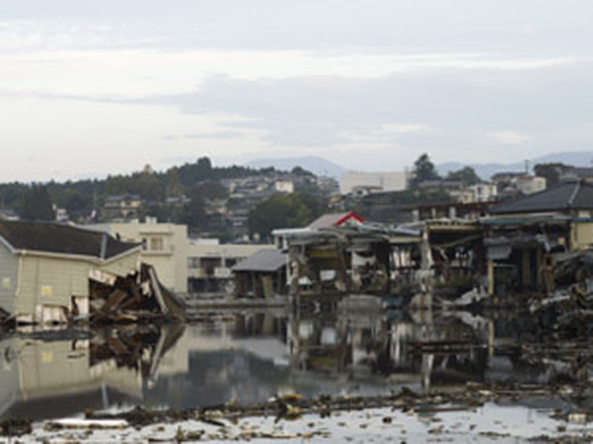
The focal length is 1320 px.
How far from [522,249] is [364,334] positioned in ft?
85.5

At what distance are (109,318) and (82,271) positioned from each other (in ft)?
8.10

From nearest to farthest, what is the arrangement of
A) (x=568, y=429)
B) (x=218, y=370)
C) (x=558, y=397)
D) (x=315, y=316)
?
(x=568, y=429) → (x=558, y=397) → (x=218, y=370) → (x=315, y=316)

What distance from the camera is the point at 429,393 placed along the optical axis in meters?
24.9

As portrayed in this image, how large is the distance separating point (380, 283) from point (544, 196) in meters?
10.9

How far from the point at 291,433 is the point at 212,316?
4638 cm

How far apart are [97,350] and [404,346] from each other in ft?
30.2

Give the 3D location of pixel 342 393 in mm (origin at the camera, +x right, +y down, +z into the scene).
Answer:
(888, 3294, 25393)

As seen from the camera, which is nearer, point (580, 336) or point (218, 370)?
point (218, 370)

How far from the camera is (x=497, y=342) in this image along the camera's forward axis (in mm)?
41005

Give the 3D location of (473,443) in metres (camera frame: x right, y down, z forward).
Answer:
(2.39, 3.01, 18.11)

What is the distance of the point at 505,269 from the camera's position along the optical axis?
7487cm

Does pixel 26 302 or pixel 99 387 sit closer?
pixel 99 387

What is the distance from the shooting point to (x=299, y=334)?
48.8 meters

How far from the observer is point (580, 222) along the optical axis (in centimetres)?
6200

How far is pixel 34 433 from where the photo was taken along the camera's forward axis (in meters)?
19.0

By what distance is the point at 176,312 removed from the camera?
6225cm

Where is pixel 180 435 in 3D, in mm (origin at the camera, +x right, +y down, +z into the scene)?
(-1625, 3011, 18509)

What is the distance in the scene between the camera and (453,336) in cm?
4472

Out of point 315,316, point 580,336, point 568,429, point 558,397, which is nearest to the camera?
point 568,429

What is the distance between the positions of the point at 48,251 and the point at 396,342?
19347 mm

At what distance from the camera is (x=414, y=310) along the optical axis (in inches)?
2738

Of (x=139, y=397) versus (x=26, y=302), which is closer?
(x=139, y=397)
